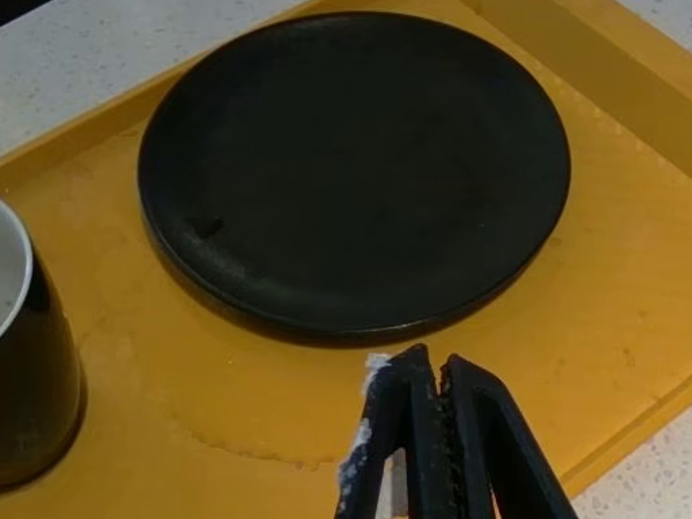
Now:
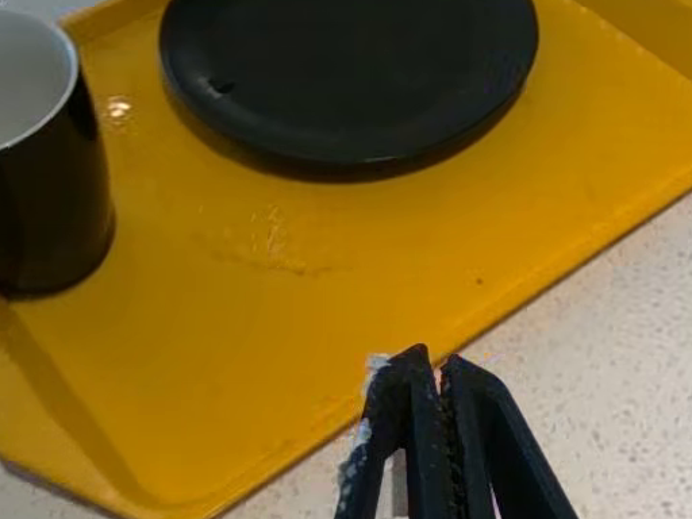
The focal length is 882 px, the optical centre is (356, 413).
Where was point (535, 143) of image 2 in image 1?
[567, 298]
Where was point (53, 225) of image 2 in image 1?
[8, 432]
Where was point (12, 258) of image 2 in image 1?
out of view
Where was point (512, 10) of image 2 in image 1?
[540, 134]
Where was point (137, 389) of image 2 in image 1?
out of view
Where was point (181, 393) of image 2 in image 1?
out of view
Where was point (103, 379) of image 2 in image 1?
out of view
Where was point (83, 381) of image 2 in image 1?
out of view
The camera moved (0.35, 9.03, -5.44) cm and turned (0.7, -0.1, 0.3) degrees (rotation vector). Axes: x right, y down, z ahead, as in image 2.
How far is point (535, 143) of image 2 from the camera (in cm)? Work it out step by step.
Same point in image 1: (567, 298)
Lens distortion: small
Corrected for the turn = (567, 298) rotated by (-0.7, 0.1, -0.3) degrees = (568, 308)
Disparity in y = 308 - 143 = 165 px
Pixels from centre = 308 - 413 = -105 px
Depth = (focal length · move down - pixels from centre · move ahead) / disparity = (882 · 9.03 - (-105) · (-5.44)) / 165 = (7964.46 - 571.2) / 165 = 7393.26 / 165 = 44.8 cm
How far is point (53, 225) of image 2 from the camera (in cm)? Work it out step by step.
Same point in image 1: (8, 432)
Lens distortion: small
Corrected for the turn = (8, 432) rotated by (-0.7, 0.1, -0.3) degrees = (10, 445)
Disparity in y = 445 - 225 = 220 px
Pixels from centre = 445 - 413 = 32 px
Depth = (focal length · move down - pixels from centre · move ahead) / disparity = (882 · 9.03 - 32 · (-5.44)) / 220 = (7964.46 - (-174.08)) / 220 = 8138.54 / 220 = 37.0 cm
